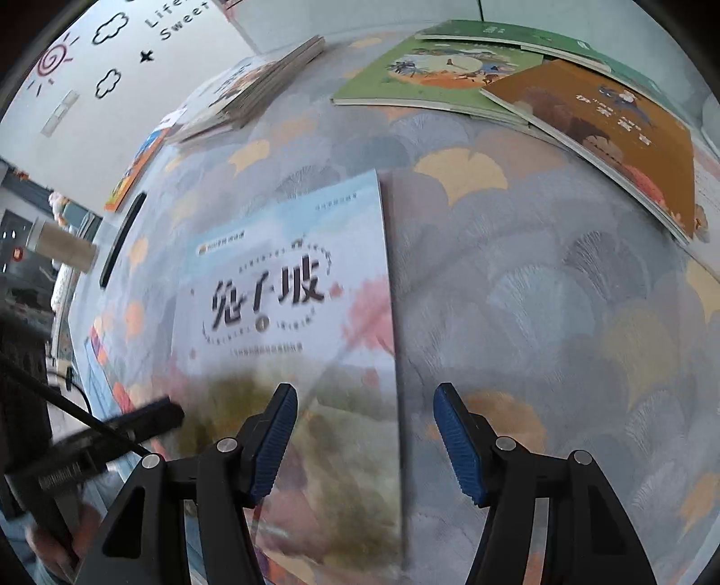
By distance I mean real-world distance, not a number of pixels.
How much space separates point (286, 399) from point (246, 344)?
6.6 centimetres

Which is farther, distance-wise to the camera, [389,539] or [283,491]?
[283,491]

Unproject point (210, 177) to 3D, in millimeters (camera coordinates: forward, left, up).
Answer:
(225, 152, 139)

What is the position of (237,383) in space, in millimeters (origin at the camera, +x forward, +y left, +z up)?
(150, 73, -40)

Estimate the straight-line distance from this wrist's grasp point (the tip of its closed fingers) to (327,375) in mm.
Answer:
19

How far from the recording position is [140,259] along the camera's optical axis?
0.24 m

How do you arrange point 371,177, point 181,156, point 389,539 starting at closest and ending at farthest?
1. point 389,539
2. point 371,177
3. point 181,156

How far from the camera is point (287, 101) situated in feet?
0.73

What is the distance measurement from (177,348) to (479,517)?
0.22 meters

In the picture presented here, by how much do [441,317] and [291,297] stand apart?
0.266 feet

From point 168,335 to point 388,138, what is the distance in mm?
222

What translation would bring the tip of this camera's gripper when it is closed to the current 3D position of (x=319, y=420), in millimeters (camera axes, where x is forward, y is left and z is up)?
(0, 21, -15)

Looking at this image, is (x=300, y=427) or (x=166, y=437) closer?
(x=300, y=427)

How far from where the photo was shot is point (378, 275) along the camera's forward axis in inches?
5.42

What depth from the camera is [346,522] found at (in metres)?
0.11

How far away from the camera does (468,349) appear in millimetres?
115

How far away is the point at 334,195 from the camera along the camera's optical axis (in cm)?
16.0

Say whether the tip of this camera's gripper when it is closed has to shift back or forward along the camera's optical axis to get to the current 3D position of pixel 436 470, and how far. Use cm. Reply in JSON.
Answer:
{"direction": "back", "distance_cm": 2.3}

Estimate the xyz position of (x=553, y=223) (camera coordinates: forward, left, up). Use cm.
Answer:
(11.3, -9.9, 4.8)

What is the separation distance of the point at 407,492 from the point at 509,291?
0.10 m

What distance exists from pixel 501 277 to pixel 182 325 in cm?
21.3

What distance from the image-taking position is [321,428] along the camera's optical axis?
128 millimetres

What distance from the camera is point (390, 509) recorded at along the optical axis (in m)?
0.11

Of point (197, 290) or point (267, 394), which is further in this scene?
point (197, 290)

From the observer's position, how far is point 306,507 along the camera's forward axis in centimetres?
11.9

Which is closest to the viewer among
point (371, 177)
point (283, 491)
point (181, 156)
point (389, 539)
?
point (389, 539)

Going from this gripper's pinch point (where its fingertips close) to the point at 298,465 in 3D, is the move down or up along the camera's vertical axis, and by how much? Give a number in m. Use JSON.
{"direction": "down", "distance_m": 0.041}
